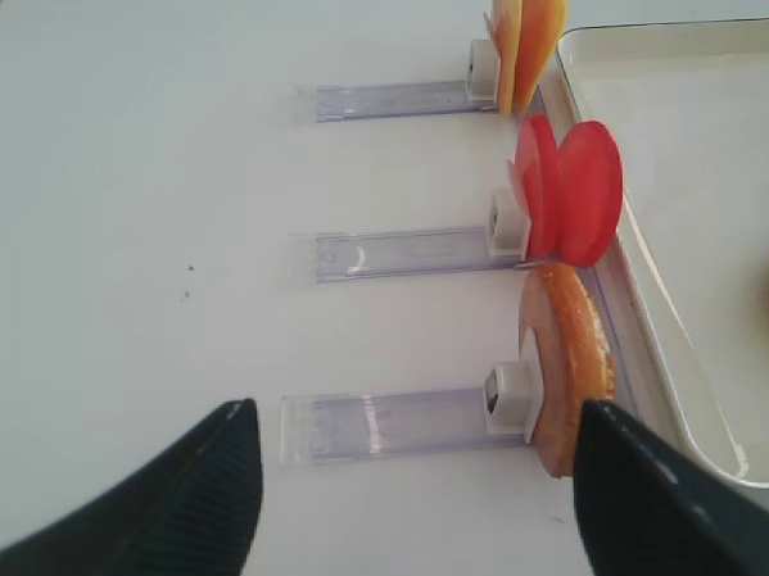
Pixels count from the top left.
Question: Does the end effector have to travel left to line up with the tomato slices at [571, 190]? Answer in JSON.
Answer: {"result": false}

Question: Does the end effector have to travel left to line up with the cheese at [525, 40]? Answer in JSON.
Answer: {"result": false}

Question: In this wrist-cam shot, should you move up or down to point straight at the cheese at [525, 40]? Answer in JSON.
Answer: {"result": "up"}

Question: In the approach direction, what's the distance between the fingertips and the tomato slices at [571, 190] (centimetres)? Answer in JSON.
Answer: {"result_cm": 24.4}

